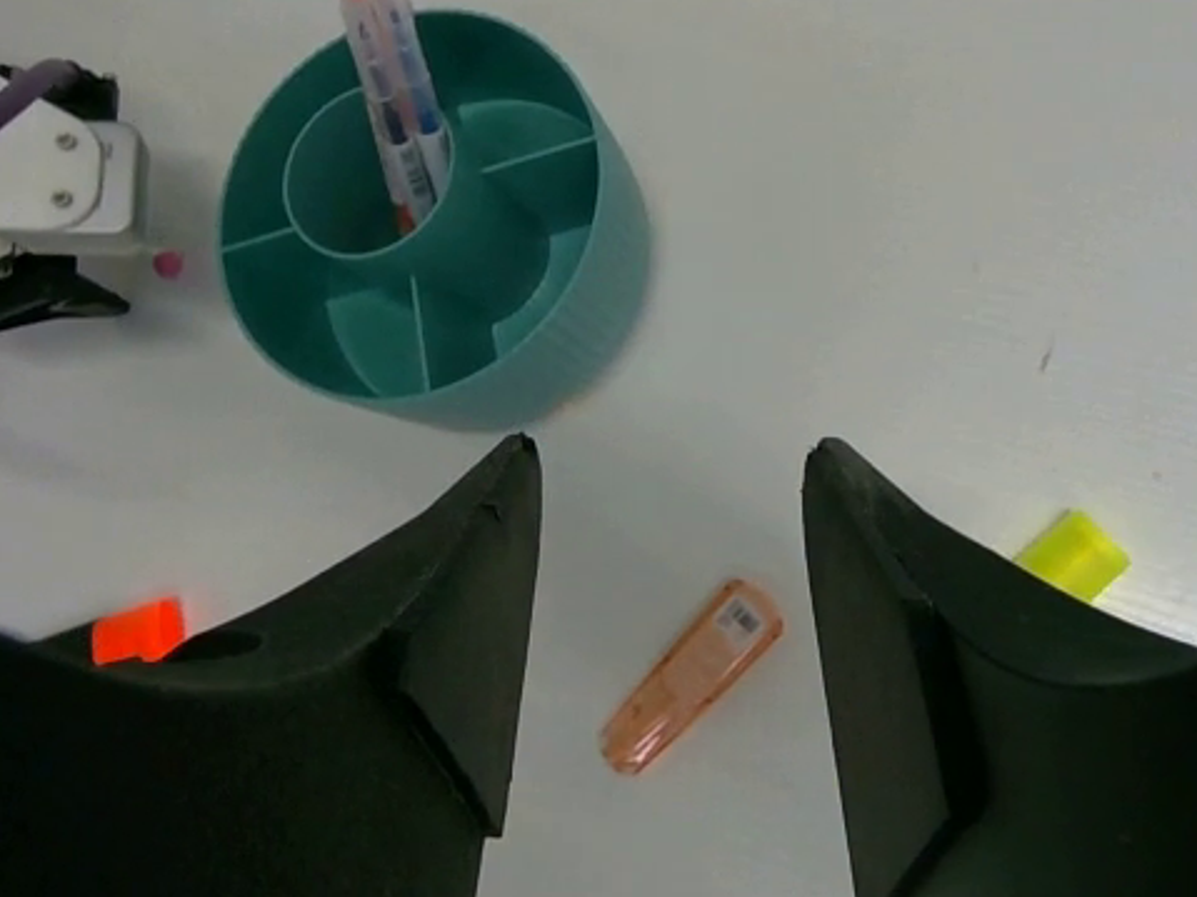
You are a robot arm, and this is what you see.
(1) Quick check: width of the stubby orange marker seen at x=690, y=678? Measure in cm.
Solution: Approximately 2.7 centimeters
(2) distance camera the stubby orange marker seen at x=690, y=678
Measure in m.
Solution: Approximately 0.365 meters
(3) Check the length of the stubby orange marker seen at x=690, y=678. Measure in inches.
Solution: Approximately 3.4 inches
